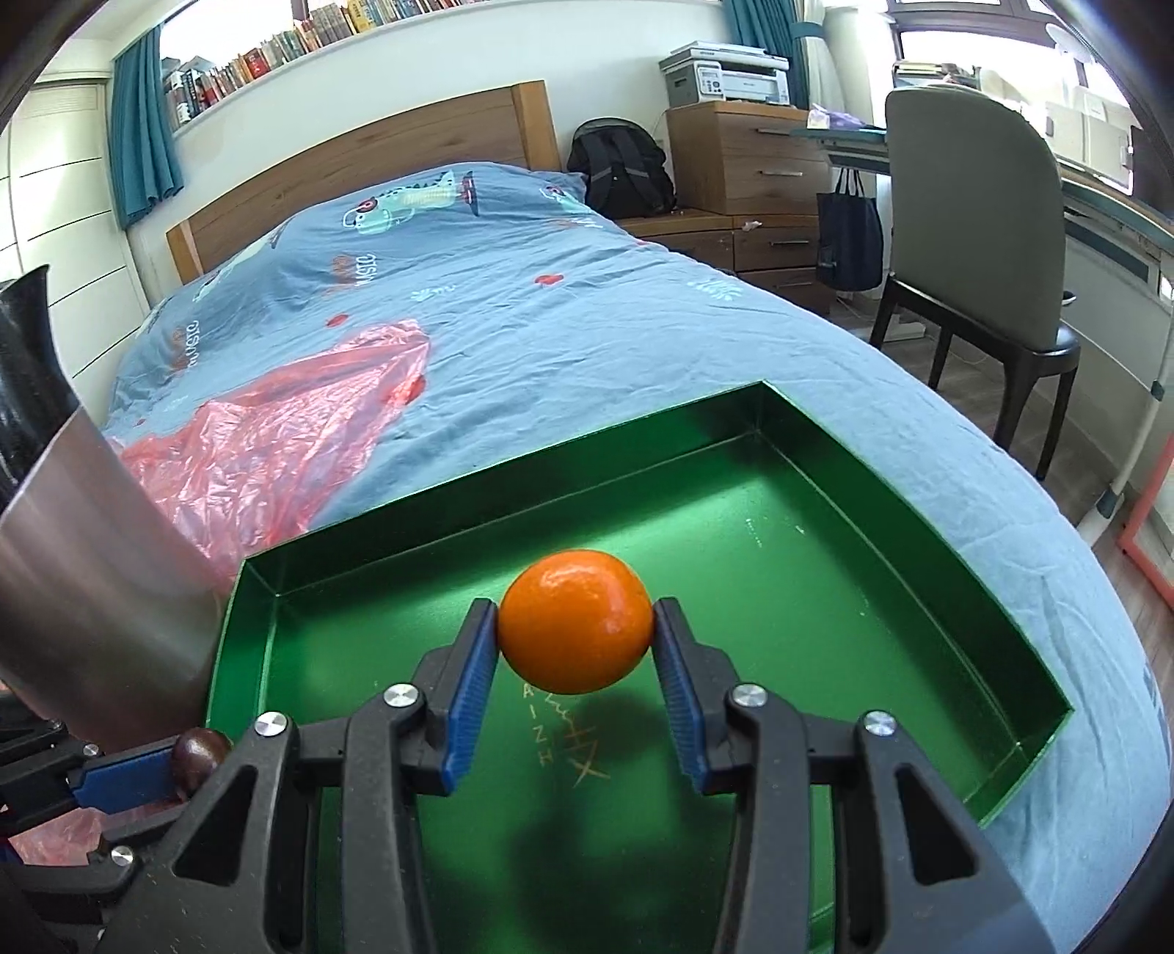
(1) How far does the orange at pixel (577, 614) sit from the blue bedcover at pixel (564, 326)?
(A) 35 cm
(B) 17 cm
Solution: A
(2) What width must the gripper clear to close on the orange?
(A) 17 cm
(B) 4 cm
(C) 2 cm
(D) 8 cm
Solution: B
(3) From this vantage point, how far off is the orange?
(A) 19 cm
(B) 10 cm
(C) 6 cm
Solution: B
